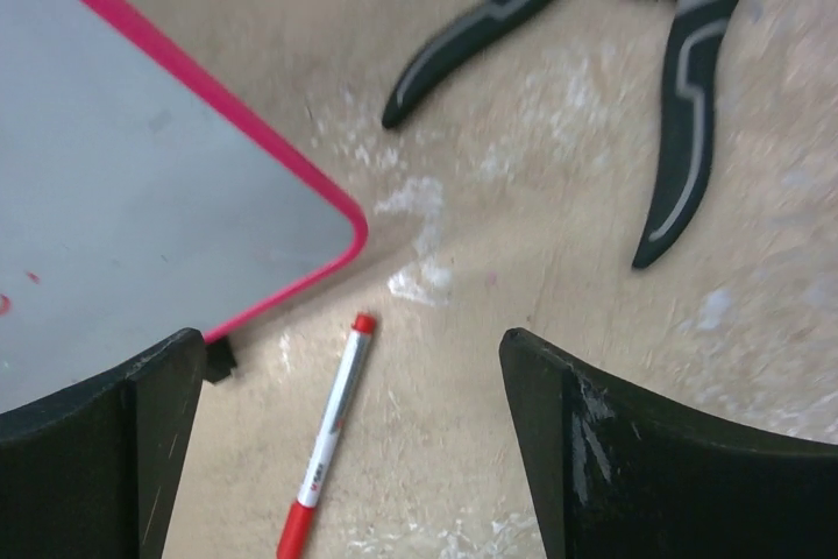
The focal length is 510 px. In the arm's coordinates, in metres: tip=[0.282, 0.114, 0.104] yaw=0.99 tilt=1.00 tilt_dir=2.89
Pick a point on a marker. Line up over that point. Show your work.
Marker: pixel (303, 507)
Spot straight below the gripper: (443, 363)
Error right in the picture ≈ -0.073 m
Error up in the picture ≈ -0.072 m
Picture right, in the arm's axes = (cos(yaw), sin(yaw)) = (cos(0.99), sin(0.99)) = (0.549, 0.836)
Picture up, in the arm's axes = (-sin(yaw), cos(yaw)) = (-0.836, 0.549)
Move = error right × picture right + error up × picture up = -0.073 × (0.549, 0.836) + (-0.072) × (-0.836, 0.549) = (0.020, -0.101) m
New position = tip + move = (0.282, 0.114) + (0.020, -0.101) = (0.302, 0.013) m
Length of the move = √(0.020² + (-0.101)²) = 0.103 m
Already lined up (within 0.02 m)? 0.103 ≥ 0.02, so no
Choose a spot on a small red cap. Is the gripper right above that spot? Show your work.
Small red cap: pixel (364, 325)
Spot straight below the gripper: (443, 363)
Error right in the picture ≈ -0.035 m
Error up in the picture ≈ 0.017 m
Picture right, in the arm's axes = (cos(yaw), sin(yaw)) = (cos(0.99), sin(0.99)) = (0.549, 0.836)
Picture up, in the arm's axes = (-sin(yaw), cos(yaw)) = (-0.836, 0.549)
Move = error right × picture right + error up × picture up = -0.035 × (0.549, 0.836) + 0.017 × (-0.836, 0.549) = (-0.033, -0.020) m
New position = tip + move = (0.282, 0.114) + (-0.033, -0.020) = (0.249, 0.094) m
Length of the move = √((-0.033)² + (-0.020)²) = 0.039 m
Lined up (within 0.02 m)? 0.039 ≥ 0.02, so no
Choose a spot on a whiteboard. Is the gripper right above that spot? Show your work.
Whiteboard: pixel (93, 212)
Spot straight below the gripper: (443, 363)
Error right in the picture ≈ -0.084 m
Error up in the picture ≈ 0.053 m
Picture right, in the arm's axes = (cos(yaw), sin(yaw)) = (cos(0.99), sin(0.99)) = (0.549, 0.836)
Picture up, in the arm's axes = (-sin(yaw), cos(yaw)) = (-0.836, 0.549)
Move = error right × picture right + error up × picture up = -0.084 × (0.549, 0.836) + 0.053 × (-0.836, 0.549) = (-0.090, -0.041) m
New position = tip + move = (0.282, 0.114) + (-0.090, -0.041) = (0.192, 0.073) m
Length of the move = √((-0.090)² + (-0.041)²) = 0.099 m
Lined up (within 0.02 m)? 0.099 ≥ 0.02, so no
